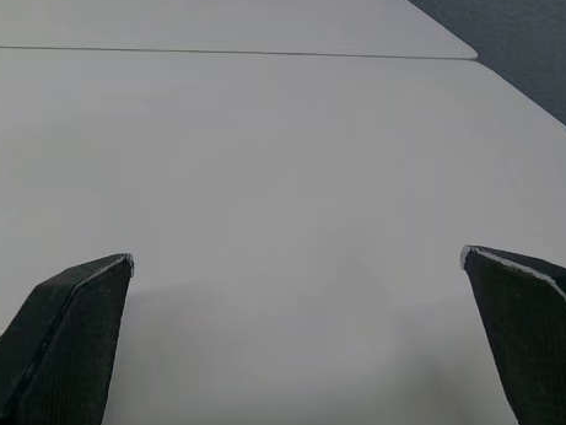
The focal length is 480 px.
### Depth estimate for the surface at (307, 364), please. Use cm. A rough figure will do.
12 centimeters

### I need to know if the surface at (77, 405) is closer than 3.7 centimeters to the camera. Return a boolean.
false

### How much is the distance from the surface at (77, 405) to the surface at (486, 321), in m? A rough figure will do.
0.08 meters

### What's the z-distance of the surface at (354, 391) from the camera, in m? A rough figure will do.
0.12 meters

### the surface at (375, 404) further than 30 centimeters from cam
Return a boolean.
false

